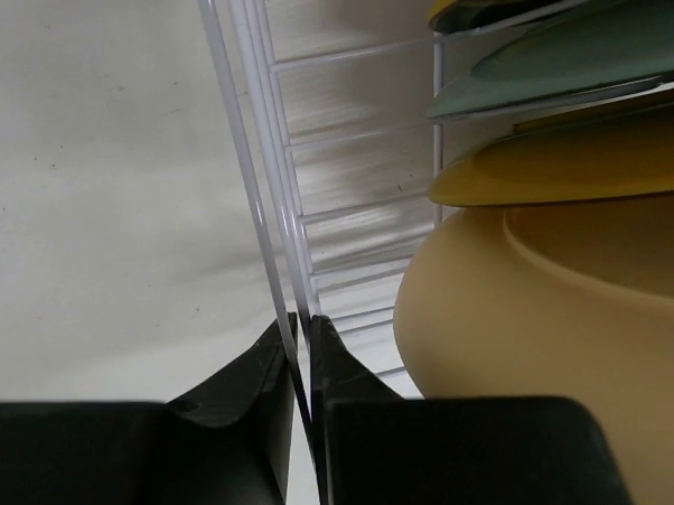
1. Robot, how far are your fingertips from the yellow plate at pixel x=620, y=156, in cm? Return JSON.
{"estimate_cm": 10.0}
